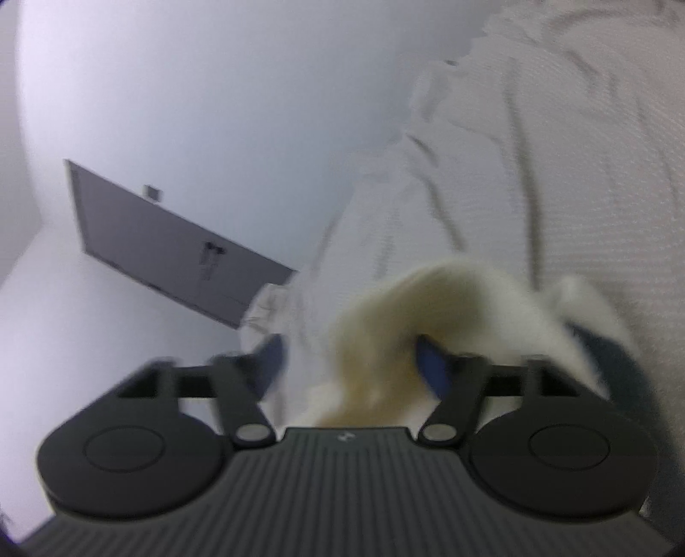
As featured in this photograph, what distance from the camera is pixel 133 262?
1747 mm

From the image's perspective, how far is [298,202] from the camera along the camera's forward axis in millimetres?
1236

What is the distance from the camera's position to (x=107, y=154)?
1095 millimetres

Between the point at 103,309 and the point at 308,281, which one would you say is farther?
the point at 103,309

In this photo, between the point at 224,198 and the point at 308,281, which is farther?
the point at 224,198

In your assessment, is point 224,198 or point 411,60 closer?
point 411,60

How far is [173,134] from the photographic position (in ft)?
3.345

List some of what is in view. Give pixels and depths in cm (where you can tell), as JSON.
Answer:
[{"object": "garment", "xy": [608, 356]}, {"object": "wall", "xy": [214, 86], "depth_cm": 86.0}, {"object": "bedspread", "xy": [557, 172], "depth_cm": 18.5}, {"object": "grey door", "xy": [163, 244], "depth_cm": 158.4}]

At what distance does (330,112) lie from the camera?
0.908 metres

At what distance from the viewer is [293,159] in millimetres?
1074

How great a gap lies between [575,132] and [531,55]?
0.148 metres

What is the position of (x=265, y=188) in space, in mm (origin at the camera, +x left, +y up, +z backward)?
(321, 314, -1199)

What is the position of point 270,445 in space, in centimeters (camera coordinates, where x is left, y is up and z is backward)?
(1.5, -3.5, -5.4)

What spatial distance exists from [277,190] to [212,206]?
13.62 inches

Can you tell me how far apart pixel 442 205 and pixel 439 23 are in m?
0.688

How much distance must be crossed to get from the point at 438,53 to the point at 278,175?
713 mm

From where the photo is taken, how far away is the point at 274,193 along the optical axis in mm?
1213

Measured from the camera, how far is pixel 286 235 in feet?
4.587
